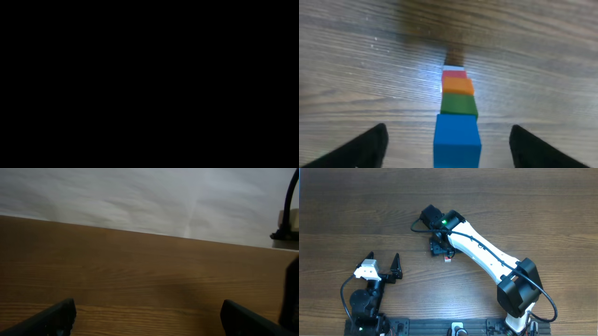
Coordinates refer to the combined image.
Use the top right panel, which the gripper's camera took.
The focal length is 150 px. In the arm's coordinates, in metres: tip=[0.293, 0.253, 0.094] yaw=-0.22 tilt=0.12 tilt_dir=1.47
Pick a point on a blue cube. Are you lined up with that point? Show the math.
Blue cube: pixel (457, 137)
Spot straight below the gripper: (448, 132)
Error right in the image ~ 0.005 m
Error up in the image ~ 0.006 m, ignoring height (the point only appears below the landing spot because of the viewpoint)
Image right, in the arm's axes = (cos(yaw), sin(yaw)) = (cos(-0.22), sin(-0.22)) = (0.976, -0.218)
Image up, in the arm's axes = (-sin(yaw), cos(yaw)) = (0.218, 0.976)
Move = error right * image right + error up * image up = 0.005 * (0.976, -0.218) + 0.006 * (0.218, 0.976) = (0.006, 0.005) m
Goal = tip + move = (0.293, 0.253) + (0.006, 0.005) = (0.299, 0.258) m
Length of the move = sqrt(0.006**2 + 0.005**2) = 0.008 m
Lined up (within 0.02 m)? 0.008 < 0.02, so yes
